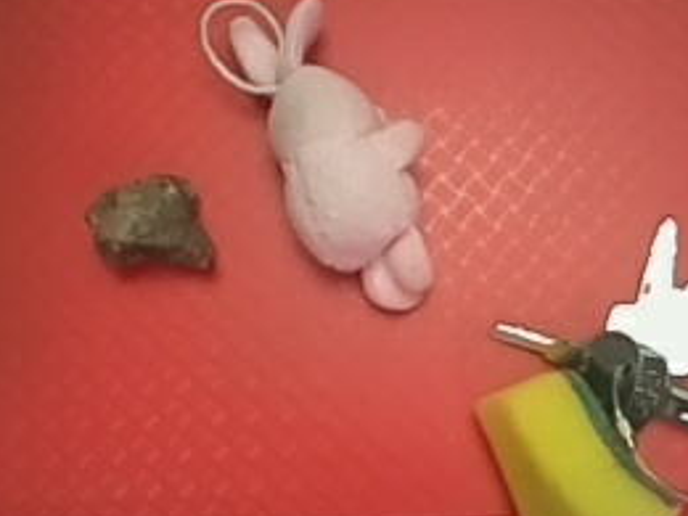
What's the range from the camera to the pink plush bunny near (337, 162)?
About 285 millimeters.
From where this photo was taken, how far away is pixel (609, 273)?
About 297 millimeters.
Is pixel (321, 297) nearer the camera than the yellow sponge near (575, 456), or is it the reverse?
The yellow sponge near (575, 456).
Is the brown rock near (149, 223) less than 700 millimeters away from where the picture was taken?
Yes.
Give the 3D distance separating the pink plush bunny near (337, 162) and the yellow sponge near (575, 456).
About 120 millimeters.
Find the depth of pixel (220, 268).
About 311 millimeters.
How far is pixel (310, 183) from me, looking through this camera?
About 287 millimeters.
